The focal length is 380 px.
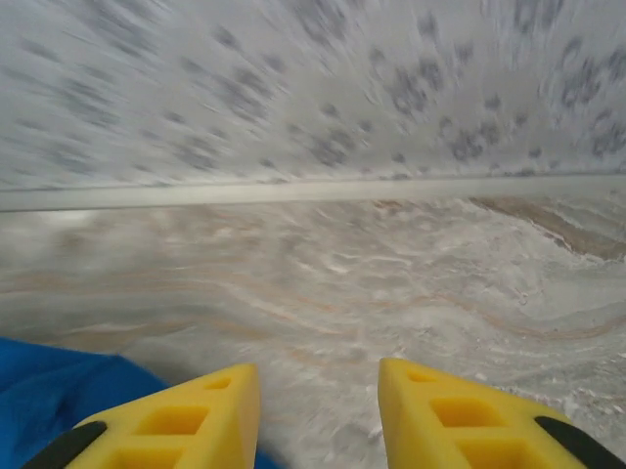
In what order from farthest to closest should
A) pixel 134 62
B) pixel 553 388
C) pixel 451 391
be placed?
pixel 553 388, pixel 134 62, pixel 451 391

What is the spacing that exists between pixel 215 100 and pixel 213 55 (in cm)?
3.9

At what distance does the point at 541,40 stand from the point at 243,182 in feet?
0.806

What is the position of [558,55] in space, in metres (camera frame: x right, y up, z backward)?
(0.149, 0.110, -0.230)

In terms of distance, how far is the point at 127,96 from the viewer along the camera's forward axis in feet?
0.862

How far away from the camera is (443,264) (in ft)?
1.011

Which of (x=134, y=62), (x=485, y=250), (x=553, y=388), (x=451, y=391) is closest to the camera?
(x=451, y=391)

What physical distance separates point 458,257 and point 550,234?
3.11 inches

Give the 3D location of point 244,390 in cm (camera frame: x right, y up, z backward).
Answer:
(-1.5, -3.2, -7.9)

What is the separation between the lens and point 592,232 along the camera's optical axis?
310 mm

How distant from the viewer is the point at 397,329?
291 mm

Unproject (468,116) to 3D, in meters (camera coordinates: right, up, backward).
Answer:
(0.114, 0.088, -0.281)

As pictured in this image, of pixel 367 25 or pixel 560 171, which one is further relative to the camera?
pixel 560 171

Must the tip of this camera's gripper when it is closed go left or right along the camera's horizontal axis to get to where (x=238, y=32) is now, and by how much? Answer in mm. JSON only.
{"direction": "left", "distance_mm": 45}

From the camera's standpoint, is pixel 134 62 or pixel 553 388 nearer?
pixel 134 62

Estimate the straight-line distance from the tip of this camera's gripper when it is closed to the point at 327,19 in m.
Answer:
0.193

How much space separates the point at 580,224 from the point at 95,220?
1.384ft

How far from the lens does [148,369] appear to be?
291 mm

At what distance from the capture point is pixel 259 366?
28.7cm

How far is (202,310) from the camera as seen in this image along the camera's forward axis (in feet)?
1.008

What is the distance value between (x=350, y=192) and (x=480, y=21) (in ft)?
0.539

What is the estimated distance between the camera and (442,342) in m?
0.285

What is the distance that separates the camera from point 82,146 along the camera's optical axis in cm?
31.5

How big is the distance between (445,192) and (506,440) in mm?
296

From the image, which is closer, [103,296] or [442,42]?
[442,42]

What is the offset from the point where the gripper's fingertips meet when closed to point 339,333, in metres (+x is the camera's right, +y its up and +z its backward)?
(0.018, -0.040, -0.199)

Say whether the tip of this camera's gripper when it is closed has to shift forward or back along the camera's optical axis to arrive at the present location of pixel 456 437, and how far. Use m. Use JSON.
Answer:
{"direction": "back", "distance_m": 0.035}
